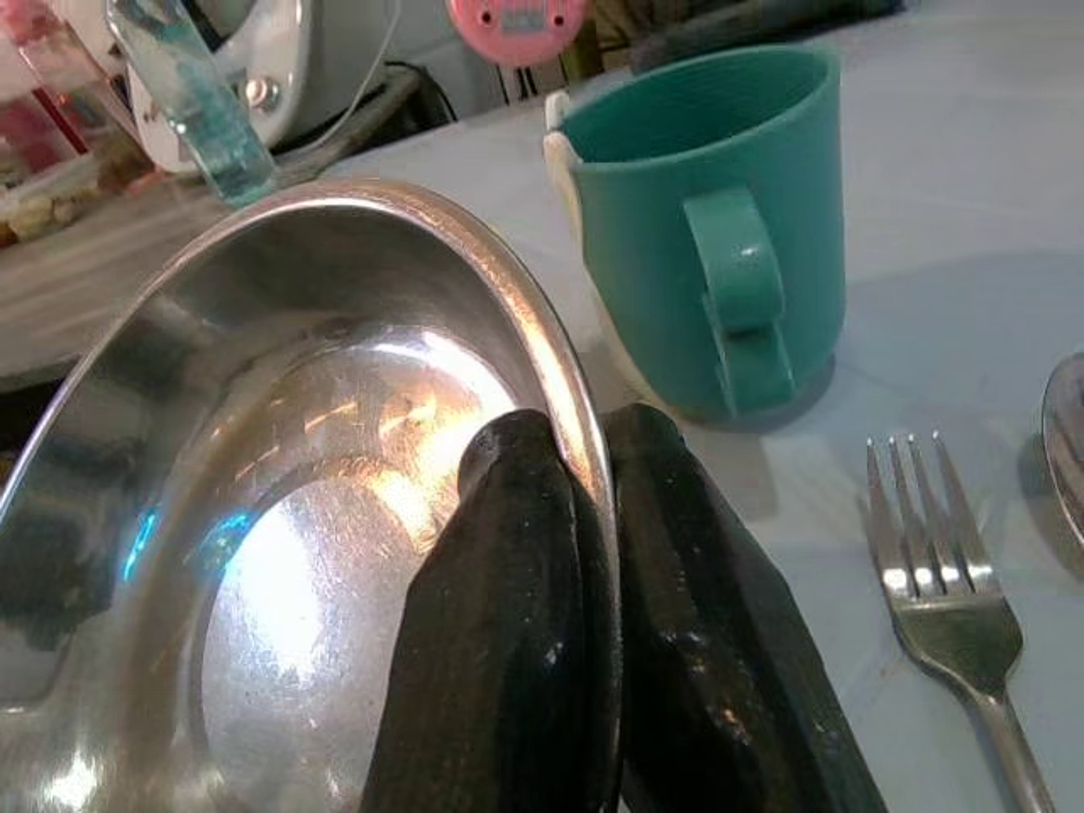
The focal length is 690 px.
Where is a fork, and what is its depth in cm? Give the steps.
Location: (951, 619)
Edge pixels: (905, 648), (1010, 606)
Apparent size = sqrt((1010 - 905)^2 + (648 - 606)^2) = 113 px
Actual size ≈ 2.2 cm
Distance = focal length * actual size / apparent size = 690 * 2.2 / 113 = 13.4 cm
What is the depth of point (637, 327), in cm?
18.8
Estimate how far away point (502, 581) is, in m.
0.06
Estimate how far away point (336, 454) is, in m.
0.15
